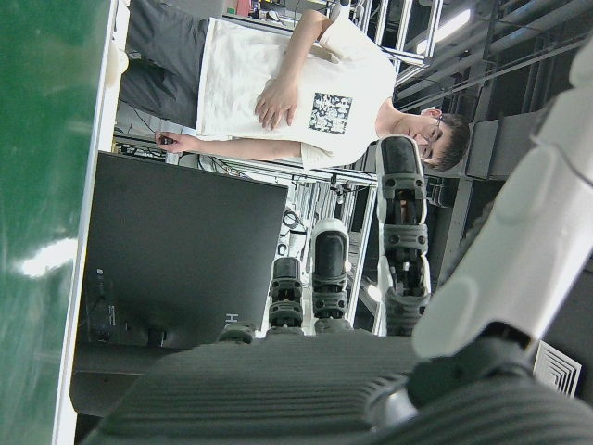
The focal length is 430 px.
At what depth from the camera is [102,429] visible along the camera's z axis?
8.3cm

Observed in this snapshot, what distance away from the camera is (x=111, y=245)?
23.16 inches

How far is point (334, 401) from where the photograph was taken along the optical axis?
8.4cm

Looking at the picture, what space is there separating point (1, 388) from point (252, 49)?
1.321 m

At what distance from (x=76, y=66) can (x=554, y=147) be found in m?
0.188

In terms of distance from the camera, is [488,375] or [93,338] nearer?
[488,375]

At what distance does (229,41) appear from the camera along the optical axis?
1332 millimetres

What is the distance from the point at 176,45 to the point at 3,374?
1307 millimetres

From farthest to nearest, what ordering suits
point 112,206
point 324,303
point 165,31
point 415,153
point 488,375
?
point 165,31 → point 112,206 → point 324,303 → point 415,153 → point 488,375

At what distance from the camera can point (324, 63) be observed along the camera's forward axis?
1.339 metres

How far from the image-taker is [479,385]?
0.233 ft

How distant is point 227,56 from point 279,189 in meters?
0.942

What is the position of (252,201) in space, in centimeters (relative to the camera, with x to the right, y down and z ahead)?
(-5.8, -3.1, 55.8)

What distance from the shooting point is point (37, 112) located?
0.520 feet

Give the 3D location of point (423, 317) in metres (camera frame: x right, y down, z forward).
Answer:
(0.026, 0.019, 0.087)

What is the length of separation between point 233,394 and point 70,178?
0.156 meters

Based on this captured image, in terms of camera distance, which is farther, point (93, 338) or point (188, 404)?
point (93, 338)

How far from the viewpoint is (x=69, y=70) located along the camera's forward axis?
18.0cm

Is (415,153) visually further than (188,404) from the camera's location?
Yes

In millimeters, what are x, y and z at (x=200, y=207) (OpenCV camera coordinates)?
(-126, -24, 561)

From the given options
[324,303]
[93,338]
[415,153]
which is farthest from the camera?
[93,338]

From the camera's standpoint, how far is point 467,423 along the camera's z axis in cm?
6.9

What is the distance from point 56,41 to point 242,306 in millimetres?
507
